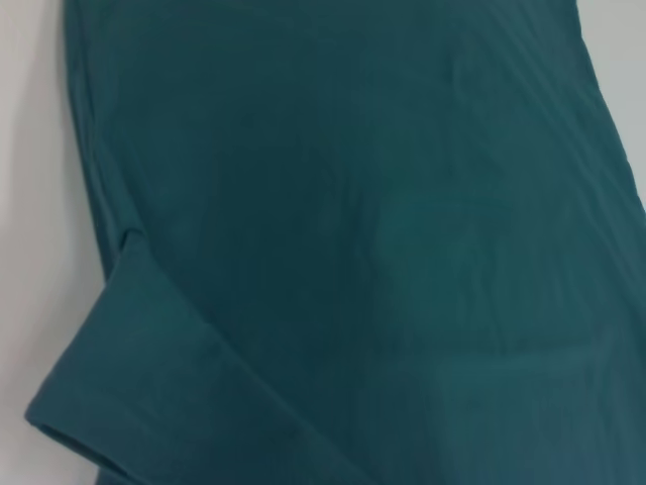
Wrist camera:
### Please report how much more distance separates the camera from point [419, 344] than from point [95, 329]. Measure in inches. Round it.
4

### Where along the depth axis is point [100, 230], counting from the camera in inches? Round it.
10

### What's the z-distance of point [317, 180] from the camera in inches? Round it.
14

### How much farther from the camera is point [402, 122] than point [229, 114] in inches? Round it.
3

